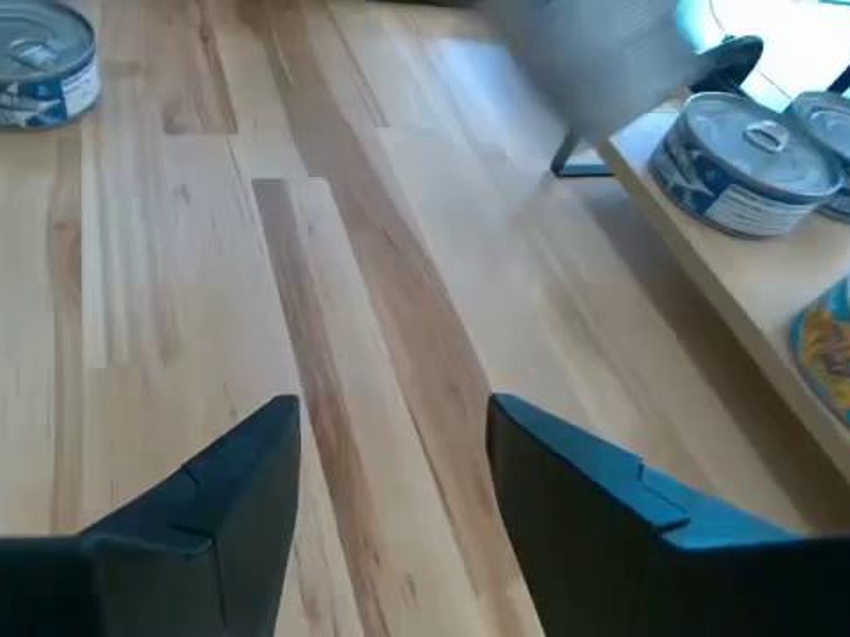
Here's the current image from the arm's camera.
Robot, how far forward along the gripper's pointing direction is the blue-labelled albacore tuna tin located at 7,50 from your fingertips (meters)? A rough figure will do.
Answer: 0.23 meters.
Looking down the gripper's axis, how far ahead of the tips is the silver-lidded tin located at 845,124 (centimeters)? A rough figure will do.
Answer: 25 centimeters.
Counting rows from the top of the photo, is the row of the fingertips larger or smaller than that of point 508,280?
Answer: Larger.
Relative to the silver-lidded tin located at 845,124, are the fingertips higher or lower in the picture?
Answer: Lower.
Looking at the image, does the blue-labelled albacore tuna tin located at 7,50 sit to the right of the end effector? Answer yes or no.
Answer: No.
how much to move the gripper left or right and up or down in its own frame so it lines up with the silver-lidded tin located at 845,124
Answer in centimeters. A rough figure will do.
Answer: Right: 28 centimeters, up: 5 centimeters.
